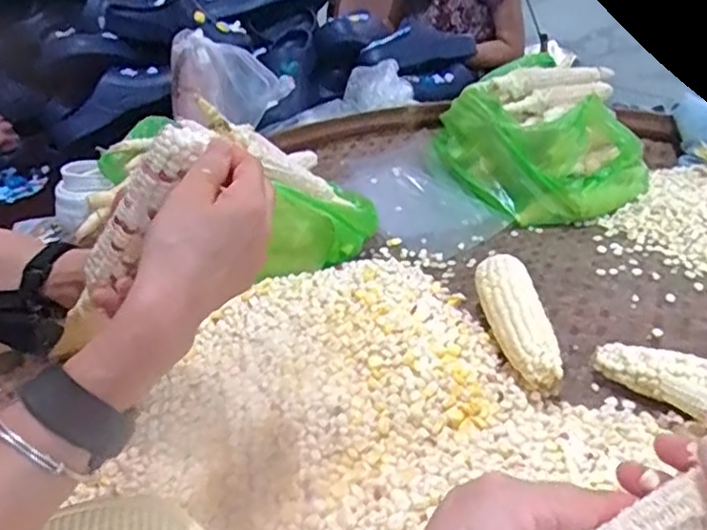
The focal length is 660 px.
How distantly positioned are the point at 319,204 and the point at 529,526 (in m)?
0.538

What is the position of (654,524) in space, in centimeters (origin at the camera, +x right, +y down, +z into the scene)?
(11.8, 10.2, 25.9)

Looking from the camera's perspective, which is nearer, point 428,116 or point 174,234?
point 174,234

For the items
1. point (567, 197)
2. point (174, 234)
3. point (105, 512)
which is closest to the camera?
point (174, 234)

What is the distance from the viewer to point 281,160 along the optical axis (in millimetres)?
749

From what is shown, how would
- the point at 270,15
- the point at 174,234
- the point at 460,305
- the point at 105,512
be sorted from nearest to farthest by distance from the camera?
1. the point at 174,234
2. the point at 105,512
3. the point at 460,305
4. the point at 270,15

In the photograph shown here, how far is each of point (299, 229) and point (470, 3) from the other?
1206 mm

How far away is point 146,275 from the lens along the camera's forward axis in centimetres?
33.9

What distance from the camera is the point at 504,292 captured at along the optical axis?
624 mm

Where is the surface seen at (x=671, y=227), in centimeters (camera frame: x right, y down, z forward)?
(39.6, -4.7, 82.3)

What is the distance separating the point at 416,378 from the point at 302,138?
24.80 inches

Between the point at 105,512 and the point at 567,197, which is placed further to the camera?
the point at 567,197

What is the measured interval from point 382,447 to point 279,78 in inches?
29.88

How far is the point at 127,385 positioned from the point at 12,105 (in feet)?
3.976

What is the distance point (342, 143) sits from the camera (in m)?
1.121

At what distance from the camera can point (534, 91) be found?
0.960m

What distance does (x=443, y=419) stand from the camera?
0.525 m

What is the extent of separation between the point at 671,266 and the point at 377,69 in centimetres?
63.9

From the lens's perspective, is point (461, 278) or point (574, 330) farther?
point (461, 278)

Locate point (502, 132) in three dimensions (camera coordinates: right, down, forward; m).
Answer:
(0.212, -0.189, 0.940)

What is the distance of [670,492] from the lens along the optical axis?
26.7cm

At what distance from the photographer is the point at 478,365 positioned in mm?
589

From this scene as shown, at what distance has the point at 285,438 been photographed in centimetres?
49.4
